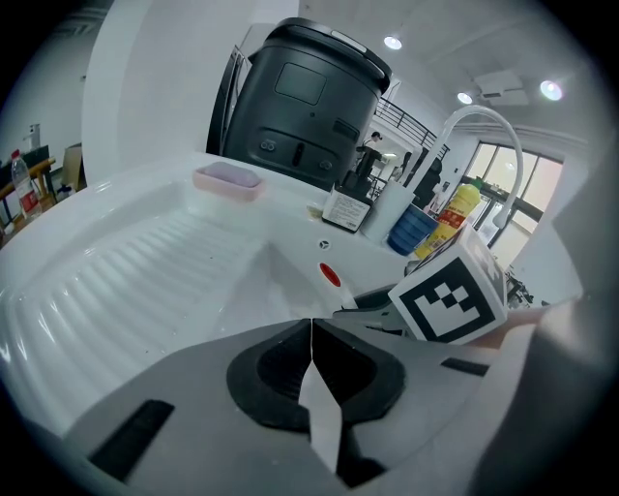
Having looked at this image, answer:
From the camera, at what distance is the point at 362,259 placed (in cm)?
26.8

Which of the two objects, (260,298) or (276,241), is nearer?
(260,298)

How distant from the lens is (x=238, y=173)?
0.210 metres

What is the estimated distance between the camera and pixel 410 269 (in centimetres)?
13.8

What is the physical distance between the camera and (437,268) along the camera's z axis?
7.6 centimetres

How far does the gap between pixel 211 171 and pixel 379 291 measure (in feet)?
1.040

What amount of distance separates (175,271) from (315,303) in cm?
24.1

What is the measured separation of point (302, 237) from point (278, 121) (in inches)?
17.97

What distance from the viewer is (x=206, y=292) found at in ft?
0.393

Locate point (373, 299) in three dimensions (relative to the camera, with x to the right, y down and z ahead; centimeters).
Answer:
(9.3, 7.8, 19.8)

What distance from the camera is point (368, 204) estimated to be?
215mm

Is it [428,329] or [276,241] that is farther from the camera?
[276,241]

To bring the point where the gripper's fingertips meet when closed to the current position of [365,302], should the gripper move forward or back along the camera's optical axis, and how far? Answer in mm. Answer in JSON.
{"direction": "forward", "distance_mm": 95}

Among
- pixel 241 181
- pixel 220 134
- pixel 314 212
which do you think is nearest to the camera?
pixel 241 181

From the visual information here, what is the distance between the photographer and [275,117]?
1.300 ft

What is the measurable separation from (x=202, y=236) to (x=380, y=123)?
6.289 meters

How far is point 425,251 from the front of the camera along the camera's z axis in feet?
0.962

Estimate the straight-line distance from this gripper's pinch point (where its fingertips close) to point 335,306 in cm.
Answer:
20.1

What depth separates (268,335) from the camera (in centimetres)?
7.7

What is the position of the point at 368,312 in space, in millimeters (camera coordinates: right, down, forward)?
(67, 75, 154)

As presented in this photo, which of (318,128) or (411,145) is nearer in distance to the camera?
(318,128)

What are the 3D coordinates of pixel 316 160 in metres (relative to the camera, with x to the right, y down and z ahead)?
(0.024, -0.338, 0.518)

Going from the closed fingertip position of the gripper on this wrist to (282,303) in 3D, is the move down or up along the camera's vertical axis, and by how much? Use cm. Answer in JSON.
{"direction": "down", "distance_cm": 4.8}

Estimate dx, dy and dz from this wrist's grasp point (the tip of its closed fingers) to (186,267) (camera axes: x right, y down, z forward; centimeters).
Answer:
(-14.2, -3.1, 1.9)

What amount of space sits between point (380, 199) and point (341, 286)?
16.7 cm

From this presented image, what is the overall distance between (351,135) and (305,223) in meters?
0.508

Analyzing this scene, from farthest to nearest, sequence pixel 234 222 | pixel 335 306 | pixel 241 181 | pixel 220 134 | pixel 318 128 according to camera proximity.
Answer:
1. pixel 220 134
2. pixel 318 128
3. pixel 335 306
4. pixel 234 222
5. pixel 241 181
